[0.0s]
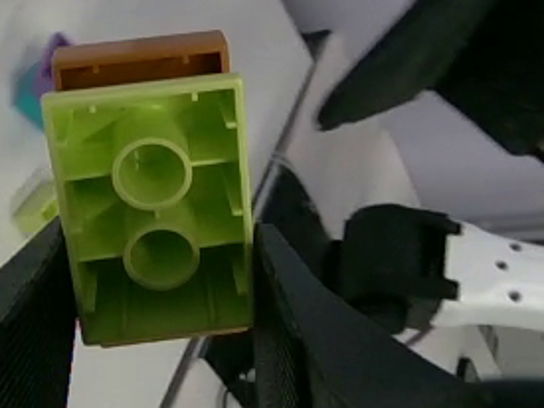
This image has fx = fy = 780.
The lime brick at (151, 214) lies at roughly 12.7 cm from the camera.
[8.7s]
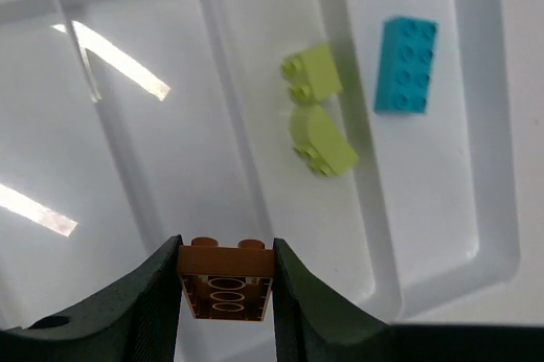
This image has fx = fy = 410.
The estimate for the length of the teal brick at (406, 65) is 6.3 cm.
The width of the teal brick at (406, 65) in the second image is 3.6 cm.
